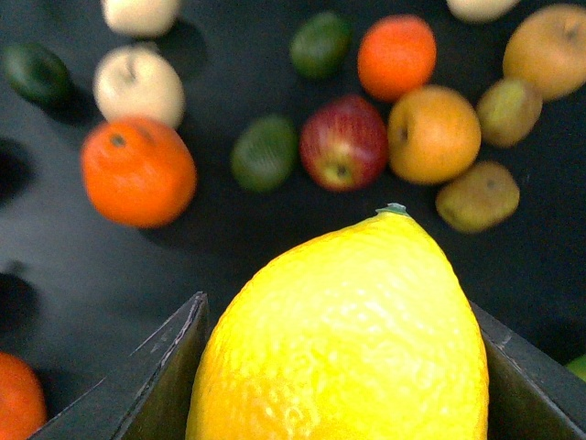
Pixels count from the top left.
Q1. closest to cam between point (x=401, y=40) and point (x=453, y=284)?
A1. point (x=453, y=284)

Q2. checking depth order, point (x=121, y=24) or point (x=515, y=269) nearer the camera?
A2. point (x=515, y=269)

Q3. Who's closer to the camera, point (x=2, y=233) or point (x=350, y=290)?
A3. point (x=350, y=290)

